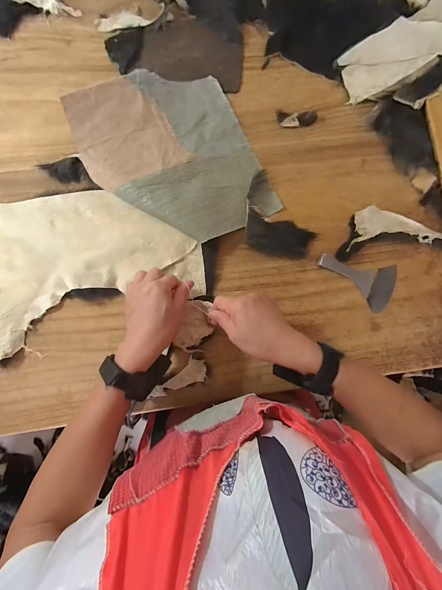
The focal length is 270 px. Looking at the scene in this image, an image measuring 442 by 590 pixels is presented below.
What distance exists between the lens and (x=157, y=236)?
0.443 meters

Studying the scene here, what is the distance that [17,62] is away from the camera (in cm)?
46.7

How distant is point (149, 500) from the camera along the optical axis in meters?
0.237

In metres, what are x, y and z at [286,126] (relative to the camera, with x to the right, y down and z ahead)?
(0.119, -0.304, 0.483)

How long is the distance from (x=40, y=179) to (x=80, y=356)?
0.992 feet

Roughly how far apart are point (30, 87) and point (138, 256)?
1.193ft

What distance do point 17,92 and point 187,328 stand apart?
507 mm

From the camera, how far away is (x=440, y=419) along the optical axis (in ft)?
1.010

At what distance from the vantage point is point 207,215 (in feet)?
1.439

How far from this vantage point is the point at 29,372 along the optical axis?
42.6cm

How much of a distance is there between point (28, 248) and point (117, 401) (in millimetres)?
295

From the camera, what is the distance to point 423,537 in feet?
0.675

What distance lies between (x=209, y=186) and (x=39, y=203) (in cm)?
28.4

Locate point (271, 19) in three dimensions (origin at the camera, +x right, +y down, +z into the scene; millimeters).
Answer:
(95, -514, 499)

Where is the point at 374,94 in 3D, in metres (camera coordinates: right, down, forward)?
(0.275, -0.359, 0.480)

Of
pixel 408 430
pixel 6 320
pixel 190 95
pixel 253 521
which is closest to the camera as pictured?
pixel 253 521

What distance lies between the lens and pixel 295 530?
19.7 centimetres

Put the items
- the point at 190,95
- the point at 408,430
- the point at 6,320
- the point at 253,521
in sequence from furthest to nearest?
1. the point at 190,95
2. the point at 6,320
3. the point at 408,430
4. the point at 253,521

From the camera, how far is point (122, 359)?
1.100 ft

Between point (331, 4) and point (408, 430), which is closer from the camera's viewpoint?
point (408, 430)

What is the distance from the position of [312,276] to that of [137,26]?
21.22 inches

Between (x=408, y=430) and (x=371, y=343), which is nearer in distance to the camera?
(x=408, y=430)

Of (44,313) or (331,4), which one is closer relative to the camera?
(44,313)
